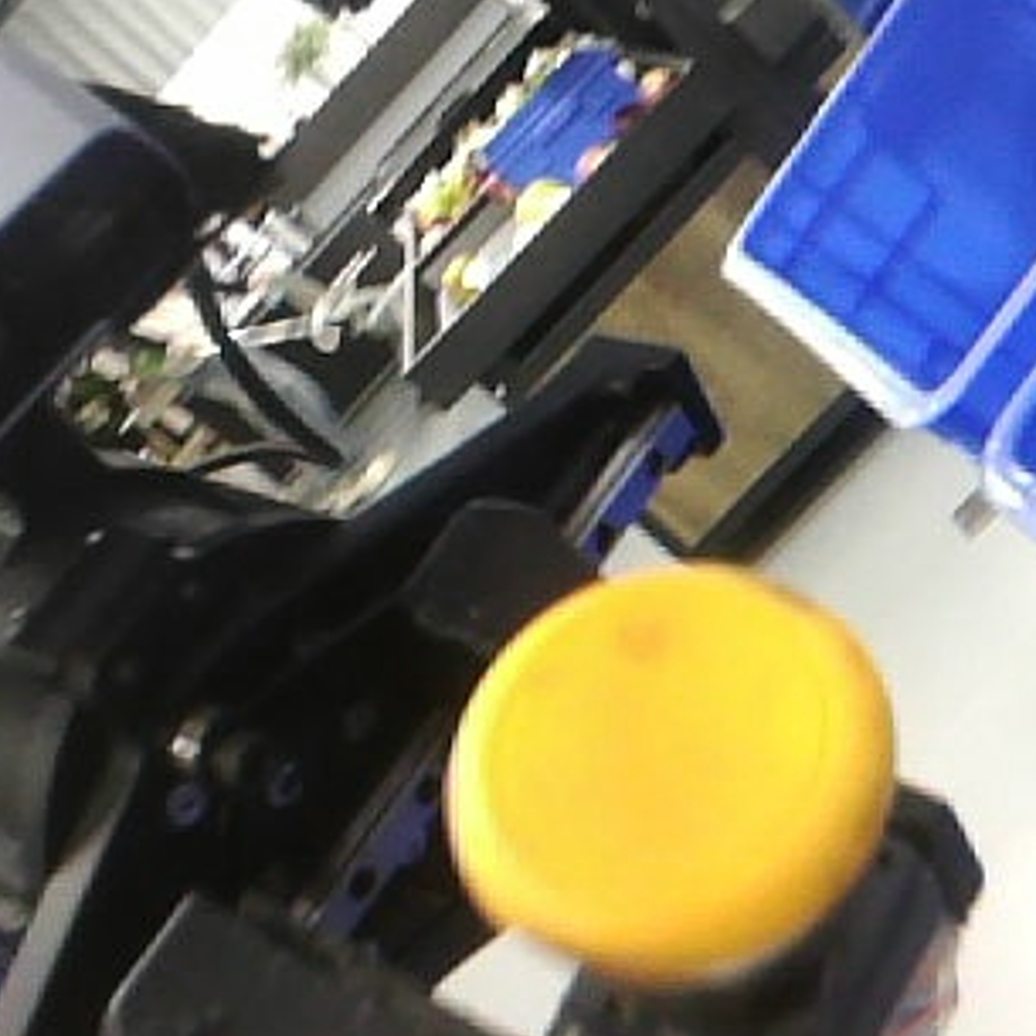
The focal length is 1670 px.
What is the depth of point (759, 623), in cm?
14.6
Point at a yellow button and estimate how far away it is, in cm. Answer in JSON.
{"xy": [674, 765], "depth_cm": 14.0}
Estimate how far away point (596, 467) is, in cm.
25.0
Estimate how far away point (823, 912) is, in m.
0.137
